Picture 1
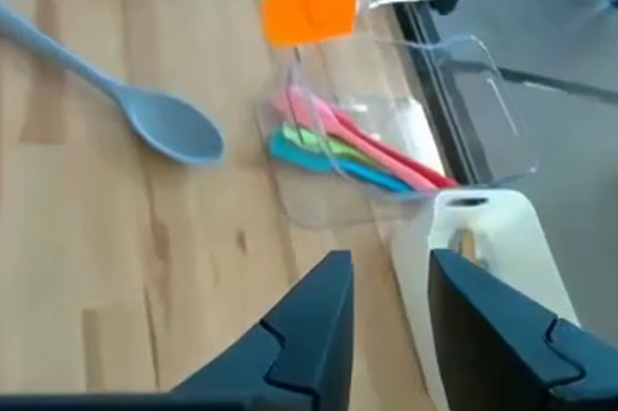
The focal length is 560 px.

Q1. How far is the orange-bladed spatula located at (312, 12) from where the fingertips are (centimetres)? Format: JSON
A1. {"value_cm": 23.3}

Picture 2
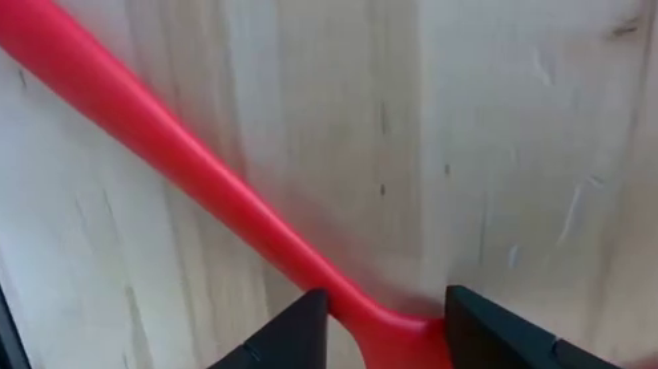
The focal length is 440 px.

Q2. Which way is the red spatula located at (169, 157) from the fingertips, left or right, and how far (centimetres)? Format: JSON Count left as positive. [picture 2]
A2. {"left_cm": 5.0}

